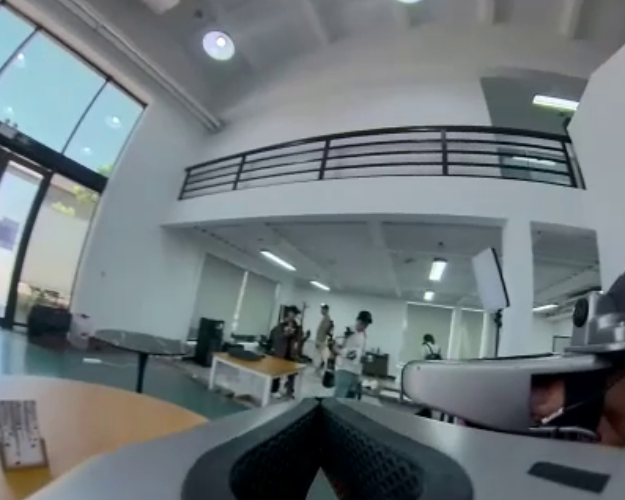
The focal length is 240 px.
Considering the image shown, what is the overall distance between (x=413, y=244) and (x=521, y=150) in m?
1.876

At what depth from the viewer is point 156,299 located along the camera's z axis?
12.586 ft

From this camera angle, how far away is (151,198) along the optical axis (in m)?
3.774

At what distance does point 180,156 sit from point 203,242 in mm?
1780

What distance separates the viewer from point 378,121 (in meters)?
3.011

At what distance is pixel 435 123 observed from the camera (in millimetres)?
2698

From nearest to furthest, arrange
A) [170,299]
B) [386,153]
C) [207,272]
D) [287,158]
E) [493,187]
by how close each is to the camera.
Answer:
[493,187]
[386,153]
[287,158]
[170,299]
[207,272]

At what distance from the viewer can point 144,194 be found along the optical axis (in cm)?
364.3

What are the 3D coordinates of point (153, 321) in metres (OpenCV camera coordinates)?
(-2.902, 1.221, 3.744)

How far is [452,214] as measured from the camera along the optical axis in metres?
2.013

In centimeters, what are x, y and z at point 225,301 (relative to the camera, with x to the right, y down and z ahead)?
(-208.7, 119.5, 544.8)

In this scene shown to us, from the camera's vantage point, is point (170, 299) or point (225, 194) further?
point (170, 299)

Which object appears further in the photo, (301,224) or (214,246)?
(214,246)

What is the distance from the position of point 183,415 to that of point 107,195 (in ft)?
13.279

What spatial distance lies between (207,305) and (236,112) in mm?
4028

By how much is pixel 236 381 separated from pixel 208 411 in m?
1.706

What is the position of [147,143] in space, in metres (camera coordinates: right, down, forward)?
(-2.851, -1.938, 3.625)

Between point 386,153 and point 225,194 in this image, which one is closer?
point 386,153

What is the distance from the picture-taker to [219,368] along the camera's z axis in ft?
13.664

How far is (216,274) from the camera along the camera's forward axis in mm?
5217

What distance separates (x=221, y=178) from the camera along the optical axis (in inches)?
152.35

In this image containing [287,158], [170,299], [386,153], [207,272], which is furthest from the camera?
[207,272]

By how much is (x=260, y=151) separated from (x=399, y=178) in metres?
2.207
